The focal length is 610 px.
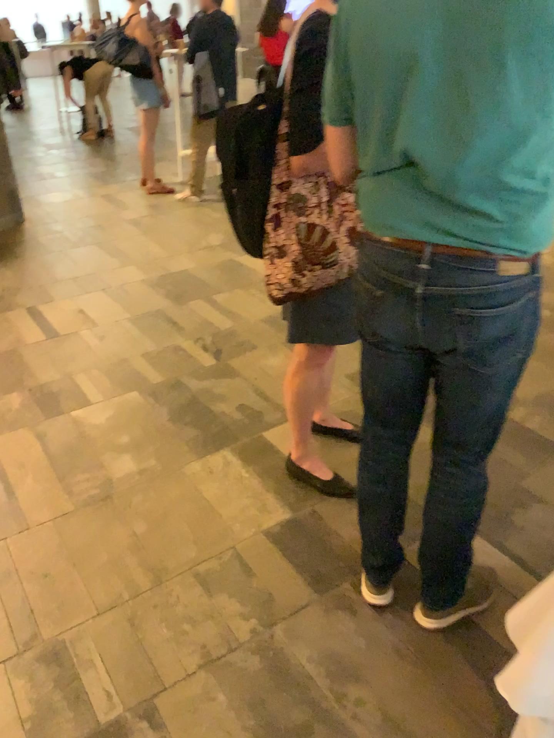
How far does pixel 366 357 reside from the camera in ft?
4.73

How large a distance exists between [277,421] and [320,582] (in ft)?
2.62

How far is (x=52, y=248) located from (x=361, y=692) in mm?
3676

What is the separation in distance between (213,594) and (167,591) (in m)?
0.13

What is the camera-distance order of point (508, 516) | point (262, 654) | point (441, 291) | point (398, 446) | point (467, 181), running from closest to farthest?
1. point (467, 181)
2. point (441, 291)
3. point (398, 446)
4. point (262, 654)
5. point (508, 516)

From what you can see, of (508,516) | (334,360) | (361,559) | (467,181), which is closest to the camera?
(467,181)

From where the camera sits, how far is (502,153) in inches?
40.4

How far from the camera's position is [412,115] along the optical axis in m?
1.07

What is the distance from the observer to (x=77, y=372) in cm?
278

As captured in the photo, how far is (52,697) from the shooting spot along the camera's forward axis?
4.84 feet

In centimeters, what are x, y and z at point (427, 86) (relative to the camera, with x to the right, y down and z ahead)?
(25, -46, 102)

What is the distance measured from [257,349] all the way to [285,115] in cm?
152

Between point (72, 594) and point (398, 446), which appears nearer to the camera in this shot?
point (398, 446)

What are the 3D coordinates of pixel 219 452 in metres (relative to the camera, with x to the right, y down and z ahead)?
(-0.21, 0.34, 2.26)

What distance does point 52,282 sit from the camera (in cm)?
371

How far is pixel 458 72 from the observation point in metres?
0.99

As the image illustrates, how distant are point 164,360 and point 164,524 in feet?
3.46

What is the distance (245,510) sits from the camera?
78.7 inches

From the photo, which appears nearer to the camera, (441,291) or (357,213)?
(441,291)

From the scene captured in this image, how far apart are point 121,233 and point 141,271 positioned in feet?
2.71

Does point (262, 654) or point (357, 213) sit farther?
point (262, 654)

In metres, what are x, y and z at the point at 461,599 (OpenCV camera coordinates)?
(0.48, 0.62, 1.60)

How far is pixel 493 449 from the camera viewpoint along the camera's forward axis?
2.30 meters
